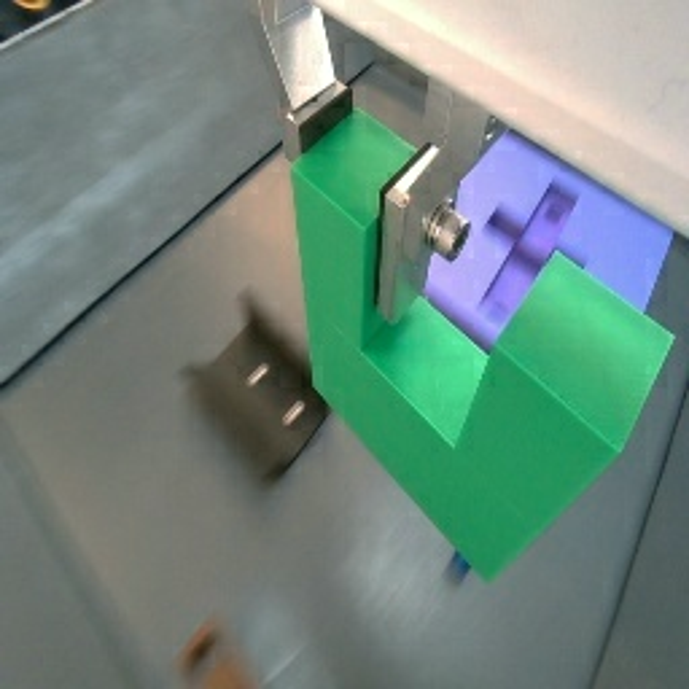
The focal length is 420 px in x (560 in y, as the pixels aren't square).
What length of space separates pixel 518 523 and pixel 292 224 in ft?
1.488

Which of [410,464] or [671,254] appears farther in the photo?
[671,254]

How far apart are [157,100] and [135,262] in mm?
154

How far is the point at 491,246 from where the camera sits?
0.451m

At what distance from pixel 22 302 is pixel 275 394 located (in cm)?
28.3

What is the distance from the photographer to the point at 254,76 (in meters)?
0.581

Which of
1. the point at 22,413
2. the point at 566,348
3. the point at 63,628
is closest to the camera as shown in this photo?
the point at 566,348

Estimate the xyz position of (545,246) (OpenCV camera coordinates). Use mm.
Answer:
(239, -85, 480)

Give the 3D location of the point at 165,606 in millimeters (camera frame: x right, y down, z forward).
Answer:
(-143, 165, 348)

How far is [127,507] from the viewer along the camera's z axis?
384 mm

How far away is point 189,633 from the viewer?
340 millimetres

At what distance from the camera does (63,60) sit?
0.464 metres

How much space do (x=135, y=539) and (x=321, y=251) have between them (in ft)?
1.088

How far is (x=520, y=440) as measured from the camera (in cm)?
10.9

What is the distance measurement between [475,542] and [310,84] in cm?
13.2

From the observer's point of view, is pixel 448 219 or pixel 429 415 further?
pixel 429 415

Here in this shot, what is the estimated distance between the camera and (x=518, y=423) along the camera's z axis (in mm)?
107

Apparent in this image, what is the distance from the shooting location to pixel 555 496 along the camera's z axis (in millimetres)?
110

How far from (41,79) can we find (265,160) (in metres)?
0.262

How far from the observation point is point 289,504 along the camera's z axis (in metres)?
0.386

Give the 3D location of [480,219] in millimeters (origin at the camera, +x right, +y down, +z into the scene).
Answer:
(161, -105, 469)

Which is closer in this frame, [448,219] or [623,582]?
[448,219]

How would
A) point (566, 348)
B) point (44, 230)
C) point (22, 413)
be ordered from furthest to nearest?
1. point (44, 230)
2. point (22, 413)
3. point (566, 348)
